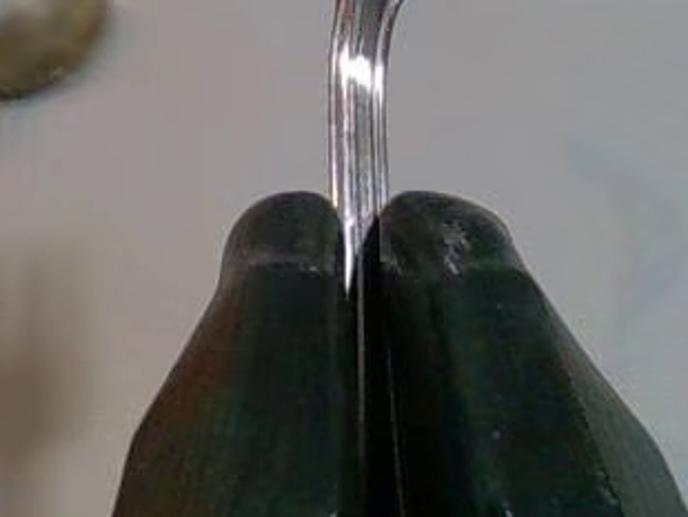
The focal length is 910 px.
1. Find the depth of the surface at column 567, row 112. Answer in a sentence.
Its depth is about 26.9 cm.
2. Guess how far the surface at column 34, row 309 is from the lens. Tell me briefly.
19.8 cm, roughly.
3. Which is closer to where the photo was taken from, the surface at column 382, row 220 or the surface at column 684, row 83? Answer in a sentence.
The closer one is the surface at column 382, row 220.
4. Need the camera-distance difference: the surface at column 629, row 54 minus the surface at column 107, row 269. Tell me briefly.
Roughly 9.1 cm.
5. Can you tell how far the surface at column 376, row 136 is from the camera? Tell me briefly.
11.0 cm.
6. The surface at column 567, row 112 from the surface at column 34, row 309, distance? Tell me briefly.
Estimated: 16.2 cm.
